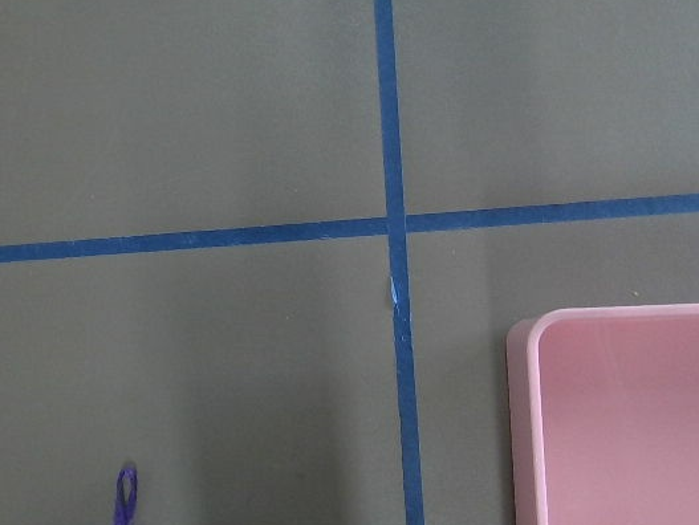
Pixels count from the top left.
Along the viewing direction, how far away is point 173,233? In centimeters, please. Point 173,233 sits about 35.9 centimeters away.
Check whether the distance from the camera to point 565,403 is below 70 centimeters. yep
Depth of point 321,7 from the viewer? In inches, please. 14.1 inches from the camera.
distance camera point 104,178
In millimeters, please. Close to 363 millimeters.
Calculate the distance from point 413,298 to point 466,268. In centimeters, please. approx 3.4 centimeters
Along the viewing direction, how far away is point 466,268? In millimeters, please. Depth: 345 millimeters.
